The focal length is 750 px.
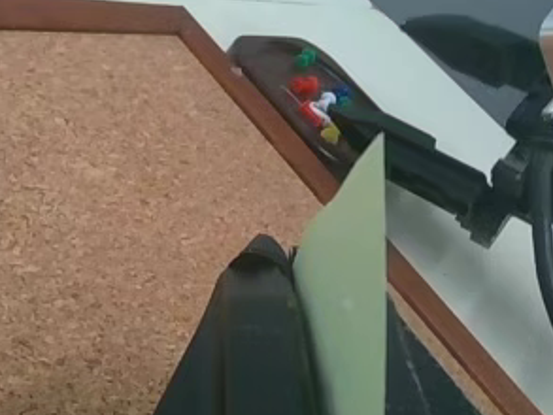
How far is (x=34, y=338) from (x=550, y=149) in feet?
0.522

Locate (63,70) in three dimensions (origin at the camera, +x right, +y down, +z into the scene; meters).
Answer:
(-0.070, -0.045, 0.240)

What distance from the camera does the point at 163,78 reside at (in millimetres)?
277

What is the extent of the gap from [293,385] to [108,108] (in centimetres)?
18.8

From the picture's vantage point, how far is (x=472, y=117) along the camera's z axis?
53.1cm

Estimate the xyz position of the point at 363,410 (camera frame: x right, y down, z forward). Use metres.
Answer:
(0.008, 0.018, 0.066)

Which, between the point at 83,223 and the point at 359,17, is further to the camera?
the point at 359,17

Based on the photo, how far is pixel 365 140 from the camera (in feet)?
1.055

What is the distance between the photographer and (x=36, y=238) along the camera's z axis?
0.181m

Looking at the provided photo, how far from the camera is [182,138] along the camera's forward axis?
257mm

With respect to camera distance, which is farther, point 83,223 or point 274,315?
point 83,223

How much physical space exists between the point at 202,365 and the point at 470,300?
0.869ft

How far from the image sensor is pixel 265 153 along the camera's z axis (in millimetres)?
286

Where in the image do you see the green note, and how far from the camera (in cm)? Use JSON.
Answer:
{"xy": [346, 372], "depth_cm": 7.0}

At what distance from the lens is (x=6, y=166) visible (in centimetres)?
19.2

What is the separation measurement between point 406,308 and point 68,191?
130 millimetres

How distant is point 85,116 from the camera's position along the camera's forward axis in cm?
23.0

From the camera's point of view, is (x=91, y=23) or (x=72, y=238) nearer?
(x=72, y=238)
